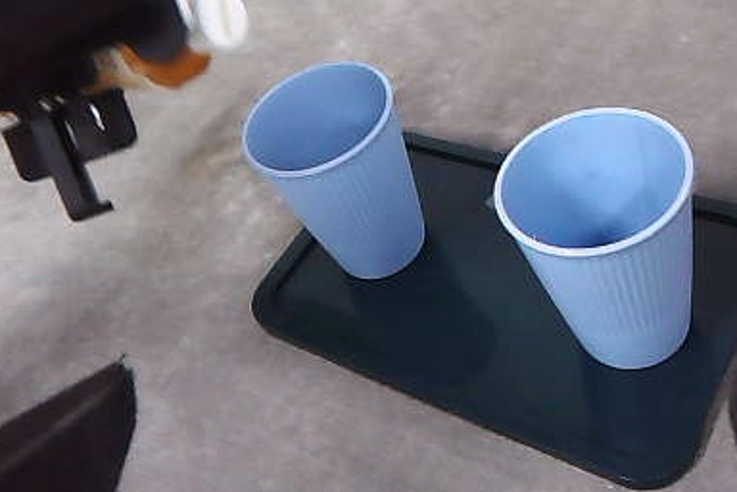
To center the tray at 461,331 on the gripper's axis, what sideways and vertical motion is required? Move the gripper 0.015 metres right and 0.169 metres down.
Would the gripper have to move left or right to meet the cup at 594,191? Right, I think.
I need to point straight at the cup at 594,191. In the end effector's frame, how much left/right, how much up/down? The sideways and vertical offset from the gripper's axis to the cup at 594,191 is 0.077 metres right and 0.083 metres down.
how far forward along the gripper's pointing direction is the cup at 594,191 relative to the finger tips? 0.279 metres forward.
